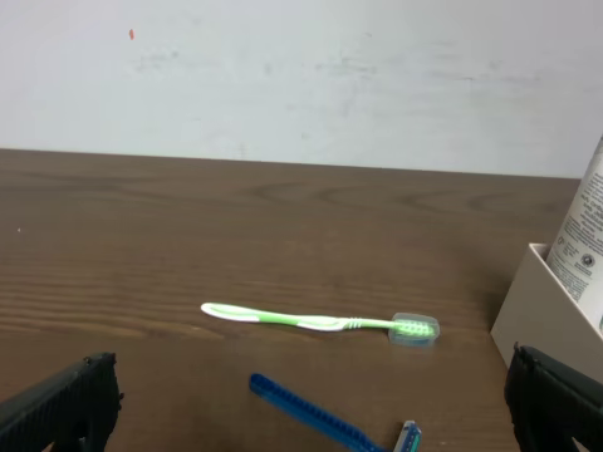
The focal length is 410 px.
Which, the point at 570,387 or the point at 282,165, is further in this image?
the point at 282,165

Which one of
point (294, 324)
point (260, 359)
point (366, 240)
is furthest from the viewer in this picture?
point (366, 240)

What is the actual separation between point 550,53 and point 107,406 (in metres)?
0.65

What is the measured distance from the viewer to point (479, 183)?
59.7 cm

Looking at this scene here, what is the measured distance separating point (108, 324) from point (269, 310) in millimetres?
129

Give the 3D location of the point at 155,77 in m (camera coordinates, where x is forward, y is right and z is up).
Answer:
(0.549, -0.197, 0.200)

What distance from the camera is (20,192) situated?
19.46 inches

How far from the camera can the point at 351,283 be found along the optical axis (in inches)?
15.28

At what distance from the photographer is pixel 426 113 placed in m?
0.58

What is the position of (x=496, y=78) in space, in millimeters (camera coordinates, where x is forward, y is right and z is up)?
(556, 269, 203)

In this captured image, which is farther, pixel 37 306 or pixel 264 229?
pixel 264 229

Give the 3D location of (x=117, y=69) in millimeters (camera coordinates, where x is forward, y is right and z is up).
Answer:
(543, -245, 209)

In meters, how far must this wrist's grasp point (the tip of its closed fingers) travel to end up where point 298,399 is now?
0.19

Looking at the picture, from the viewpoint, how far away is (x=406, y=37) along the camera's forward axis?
20.74 inches

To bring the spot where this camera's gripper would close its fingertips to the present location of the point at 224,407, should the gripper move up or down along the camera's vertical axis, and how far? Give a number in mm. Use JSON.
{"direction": "down", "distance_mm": 87}

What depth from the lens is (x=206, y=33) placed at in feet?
1.71

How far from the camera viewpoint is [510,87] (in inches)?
22.14

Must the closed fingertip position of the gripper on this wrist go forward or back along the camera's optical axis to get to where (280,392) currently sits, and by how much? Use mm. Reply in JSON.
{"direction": "forward", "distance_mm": 181}

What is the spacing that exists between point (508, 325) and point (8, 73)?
2.160 ft

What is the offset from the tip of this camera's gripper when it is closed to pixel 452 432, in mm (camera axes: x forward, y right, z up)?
(167, 99, -101)

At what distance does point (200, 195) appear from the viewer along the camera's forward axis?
0.52 meters

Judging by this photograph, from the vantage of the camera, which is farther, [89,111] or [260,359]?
[89,111]

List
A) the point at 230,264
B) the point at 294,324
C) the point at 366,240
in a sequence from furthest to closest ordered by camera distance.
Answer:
the point at 366,240 > the point at 230,264 > the point at 294,324

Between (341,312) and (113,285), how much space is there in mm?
204

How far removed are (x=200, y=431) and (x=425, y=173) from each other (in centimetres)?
48.6

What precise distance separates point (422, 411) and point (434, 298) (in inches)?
4.92

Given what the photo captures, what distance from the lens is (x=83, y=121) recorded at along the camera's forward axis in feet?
1.90
